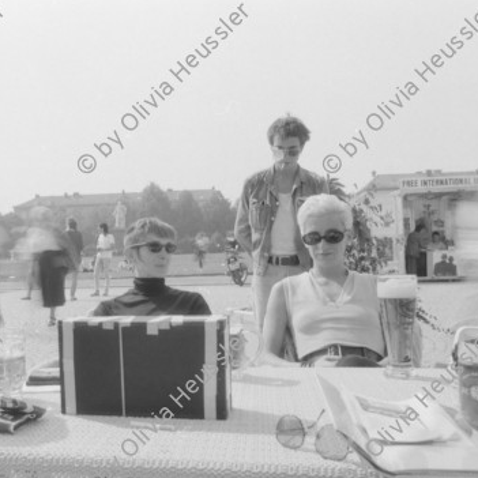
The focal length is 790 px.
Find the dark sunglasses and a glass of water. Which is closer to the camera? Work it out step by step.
Dark sunglasses: at (304, 429), depth ≈ 120.3 cm
Glass of water: at (4, 360), depth ≈ 155.4 cm
Compare the depths: 120.3 < 155.4
Closer to the camera: dark sunglasses
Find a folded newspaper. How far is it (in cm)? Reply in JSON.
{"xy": [413, 437], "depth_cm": 113.3}
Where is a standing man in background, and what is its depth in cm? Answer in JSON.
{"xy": [277, 211], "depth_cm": 333.3}
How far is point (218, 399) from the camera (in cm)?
131.2
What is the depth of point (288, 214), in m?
3.32
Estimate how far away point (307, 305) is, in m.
2.33
